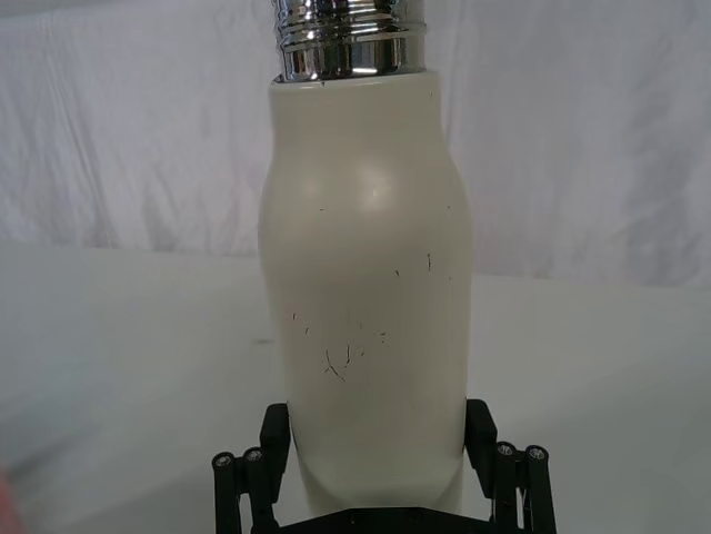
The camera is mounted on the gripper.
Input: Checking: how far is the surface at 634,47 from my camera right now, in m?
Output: 0.39 m.
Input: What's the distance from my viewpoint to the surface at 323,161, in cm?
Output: 11 cm.
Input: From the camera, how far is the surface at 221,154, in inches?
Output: 22 in.
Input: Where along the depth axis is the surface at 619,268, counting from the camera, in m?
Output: 0.47 m.
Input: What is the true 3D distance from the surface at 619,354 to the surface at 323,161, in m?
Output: 0.32 m.
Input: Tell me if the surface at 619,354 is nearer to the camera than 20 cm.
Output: No.
